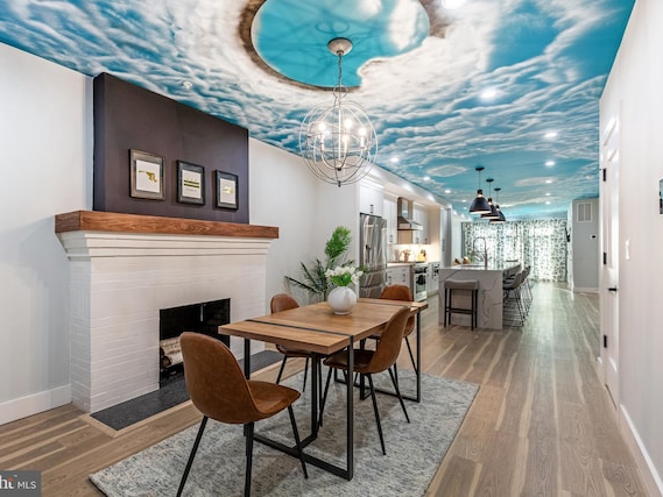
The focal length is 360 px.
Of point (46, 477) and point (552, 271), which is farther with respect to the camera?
point (552, 271)

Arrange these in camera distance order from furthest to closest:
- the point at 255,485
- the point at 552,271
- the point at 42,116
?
1. the point at 552,271
2. the point at 42,116
3. the point at 255,485

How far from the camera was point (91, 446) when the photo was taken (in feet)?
7.37

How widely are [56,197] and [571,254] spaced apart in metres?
11.5

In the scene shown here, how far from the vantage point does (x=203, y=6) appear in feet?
6.98

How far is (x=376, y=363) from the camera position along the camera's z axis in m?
2.20

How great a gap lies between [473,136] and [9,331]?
492 centimetres

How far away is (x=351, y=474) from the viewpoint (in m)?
1.91

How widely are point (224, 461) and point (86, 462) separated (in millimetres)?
795

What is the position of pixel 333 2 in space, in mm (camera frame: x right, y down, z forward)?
(14, -1427, 2065)

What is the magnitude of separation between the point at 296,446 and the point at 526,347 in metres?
3.53

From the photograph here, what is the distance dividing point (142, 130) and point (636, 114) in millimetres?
3646

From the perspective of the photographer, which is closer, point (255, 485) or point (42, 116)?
point (255, 485)

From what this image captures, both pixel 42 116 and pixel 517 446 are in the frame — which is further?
pixel 42 116

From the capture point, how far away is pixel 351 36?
2.38 meters

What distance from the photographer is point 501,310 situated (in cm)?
537

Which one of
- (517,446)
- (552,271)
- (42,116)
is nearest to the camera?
(517,446)

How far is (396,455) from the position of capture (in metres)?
2.12

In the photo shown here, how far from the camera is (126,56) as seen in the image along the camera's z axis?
265 cm

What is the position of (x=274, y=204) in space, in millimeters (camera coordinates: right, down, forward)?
(-774, -600, 4824)

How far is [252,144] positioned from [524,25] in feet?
10.3

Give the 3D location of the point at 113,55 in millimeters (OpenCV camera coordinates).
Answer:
(-1606, -1426, 2629)

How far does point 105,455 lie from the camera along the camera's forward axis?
215 centimetres
